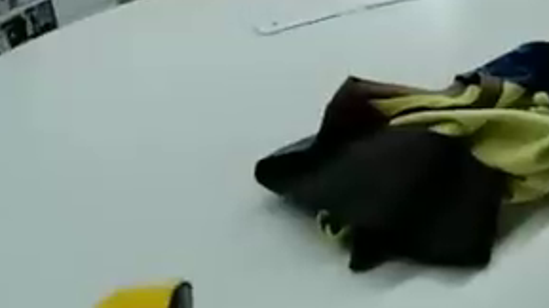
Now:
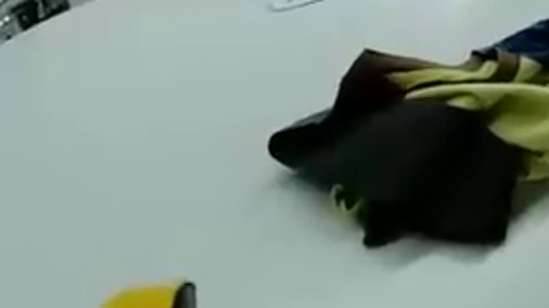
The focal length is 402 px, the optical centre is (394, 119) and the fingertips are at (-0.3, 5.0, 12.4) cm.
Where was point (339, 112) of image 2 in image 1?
[323, 140]
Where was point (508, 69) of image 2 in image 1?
[491, 94]
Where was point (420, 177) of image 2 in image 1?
[404, 203]
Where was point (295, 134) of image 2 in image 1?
[280, 160]
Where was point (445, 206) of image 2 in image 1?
[429, 230]
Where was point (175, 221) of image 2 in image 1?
[165, 241]
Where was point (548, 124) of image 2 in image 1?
[530, 148]
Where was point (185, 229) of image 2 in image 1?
[174, 249]
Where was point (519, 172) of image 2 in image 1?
[503, 195]
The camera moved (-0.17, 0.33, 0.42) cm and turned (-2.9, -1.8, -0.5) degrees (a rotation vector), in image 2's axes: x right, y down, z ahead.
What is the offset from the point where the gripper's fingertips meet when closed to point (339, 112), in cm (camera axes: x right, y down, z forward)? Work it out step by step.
In image 1: (323, 140)
Lens distortion: small
Without the rotation = (323, 140) rotated by (2.9, 1.8, 0.5) degrees = (336, 119)
Shift in y = 119 - 112 = 7 px, too small to triangulate
Depth ≈ 25.2 cm
Right of the camera = (x - centre x) · depth / focal length = (339 - 394) · 25.2 / 402 = -3.4 cm
Down from the camera = (y - centre y) · depth / focal length = (112 - 119) · 25.2 / 402 = -0.4 cm
Offset = (right, down, depth) - fingertips = (-3.4, -0.4, 25.2) - (-0.3, 5.0, 12.4) = (-3.1, -5.4, 12.8) cm
Would the fingertips close on that exact spot? no
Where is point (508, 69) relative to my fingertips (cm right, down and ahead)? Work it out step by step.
In image 1: (491, 94)
Lens distortion: small
Without the rotation = (491, 94) rotated by (2.9, 1.8, 0.5) degrees = (505, 74)
Shift in y = 74 - 69 = 5 px, too small to triangulate
Depth ≈ 29.2 cm
Right of the camera ≈ 8.6 cm
Down from the camera ≈ -3.8 cm
Offset = (right, down, depth) - fingertips = (8.6, -3.8, 29.2) - (-0.3, 5.0, 12.4) = (8.9, -8.8, 16.8) cm
Would the fingertips close on that exact spot? no
